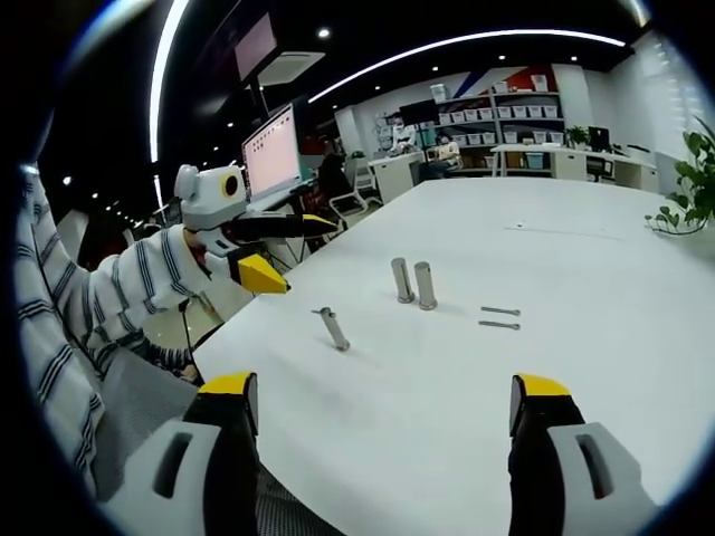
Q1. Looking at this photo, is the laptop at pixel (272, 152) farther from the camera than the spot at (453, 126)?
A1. No.

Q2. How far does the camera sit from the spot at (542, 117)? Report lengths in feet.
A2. About 10 feet.

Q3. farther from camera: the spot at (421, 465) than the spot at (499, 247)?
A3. No.

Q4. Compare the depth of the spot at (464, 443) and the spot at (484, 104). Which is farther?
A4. The spot at (484, 104).

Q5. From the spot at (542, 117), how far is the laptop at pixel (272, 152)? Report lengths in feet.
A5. About 18 feet.

